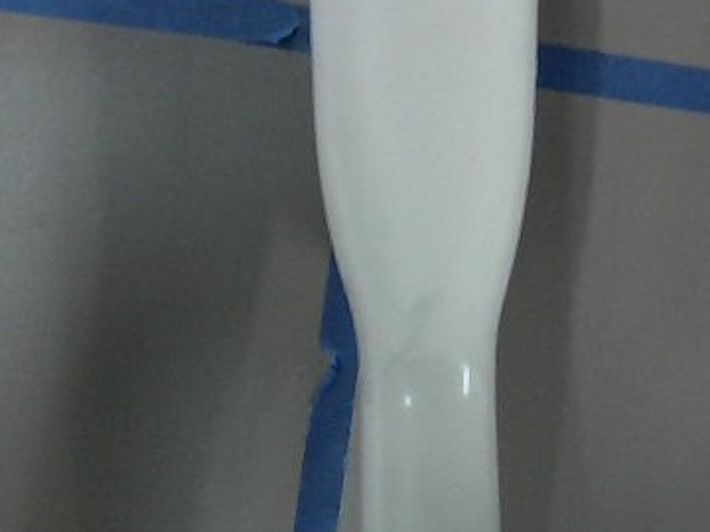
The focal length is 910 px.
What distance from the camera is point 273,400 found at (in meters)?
0.21

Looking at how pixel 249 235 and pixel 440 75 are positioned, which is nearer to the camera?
pixel 440 75

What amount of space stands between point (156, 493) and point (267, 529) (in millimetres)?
26

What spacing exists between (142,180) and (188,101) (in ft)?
0.07

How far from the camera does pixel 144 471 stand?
212mm

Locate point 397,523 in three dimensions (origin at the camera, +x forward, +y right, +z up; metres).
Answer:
(0.151, 0.007, -0.043)

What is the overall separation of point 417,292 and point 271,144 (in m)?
0.07

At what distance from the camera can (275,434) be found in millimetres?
210

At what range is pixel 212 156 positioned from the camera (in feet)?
0.68

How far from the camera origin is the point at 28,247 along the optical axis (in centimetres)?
21.1

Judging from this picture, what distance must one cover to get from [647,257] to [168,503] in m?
0.12

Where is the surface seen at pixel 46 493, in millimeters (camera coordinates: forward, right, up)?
(214, -70, -52)

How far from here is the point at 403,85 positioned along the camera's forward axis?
0.15m

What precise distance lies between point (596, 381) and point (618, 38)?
0.08 meters

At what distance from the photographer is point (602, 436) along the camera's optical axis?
0.21 metres

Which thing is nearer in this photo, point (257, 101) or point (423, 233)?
point (423, 233)

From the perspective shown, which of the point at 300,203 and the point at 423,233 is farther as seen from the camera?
the point at 300,203

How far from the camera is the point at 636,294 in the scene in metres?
0.20

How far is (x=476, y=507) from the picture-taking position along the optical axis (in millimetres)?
153

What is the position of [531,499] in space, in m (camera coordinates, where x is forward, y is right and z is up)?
(0.208, 0.041, -0.054)

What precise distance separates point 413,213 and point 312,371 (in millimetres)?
70
